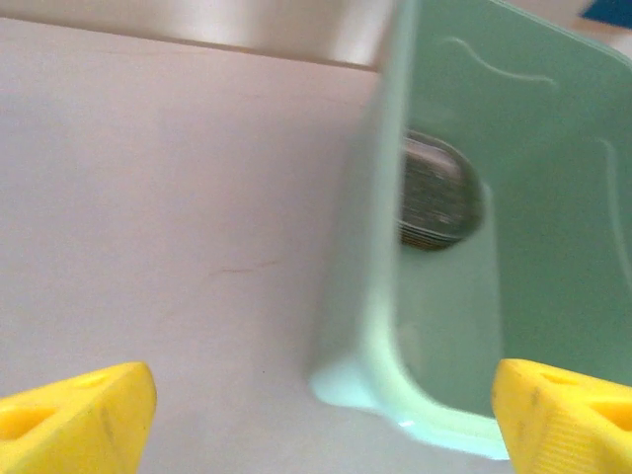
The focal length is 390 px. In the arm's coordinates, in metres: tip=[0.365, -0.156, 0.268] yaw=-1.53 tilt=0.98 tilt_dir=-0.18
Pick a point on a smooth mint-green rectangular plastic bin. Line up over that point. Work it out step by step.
Smooth mint-green rectangular plastic bin: pixel (531, 99)
Going straight down, the gripper lands at: (223, 425)
Offset right in the image ≈ 0.266 m
Offset up in the image ≈ 0.298 m
Image right, in the arm's axes = (cos(yaw), sin(yaw)) = (cos(-1.53), sin(-1.53)) = (0.041, -0.999)
Image up, in the arm's axes = (-sin(yaw), cos(yaw)) = (0.999, 0.041)
Move = offset right * image right + offset up * image up = 0.266 * (0.041, -0.999) + 0.298 * (0.999, 0.041) = (0.309, -0.254) m
Goal = tip + move = (0.365, -0.156) + (0.309, -0.254) = (0.674, -0.410) m
Distance to move = sqrt(0.309^2 + (-0.254)^2) = 0.400 m
Lined up before moving (within 0.02 m)? 0.400 >= 0.02, so no
